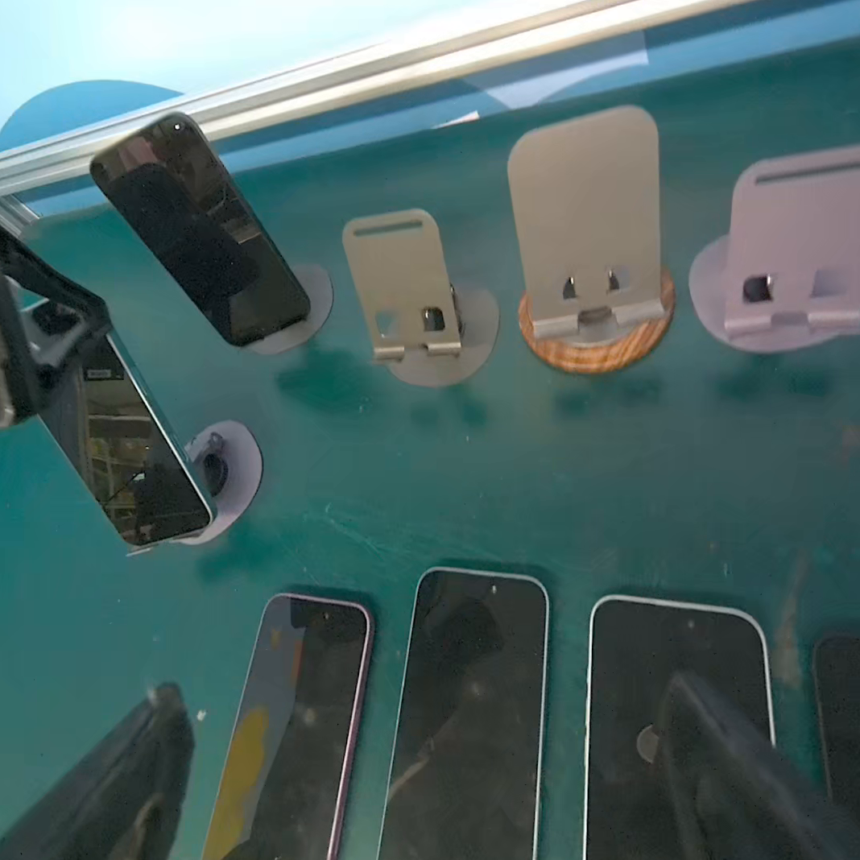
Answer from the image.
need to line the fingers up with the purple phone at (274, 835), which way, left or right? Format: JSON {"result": "left"}
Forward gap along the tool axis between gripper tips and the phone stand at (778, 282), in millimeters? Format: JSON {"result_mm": 195}
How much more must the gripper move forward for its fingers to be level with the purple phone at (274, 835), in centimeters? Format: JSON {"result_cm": 8.7}
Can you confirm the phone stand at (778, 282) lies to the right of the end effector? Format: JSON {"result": true}
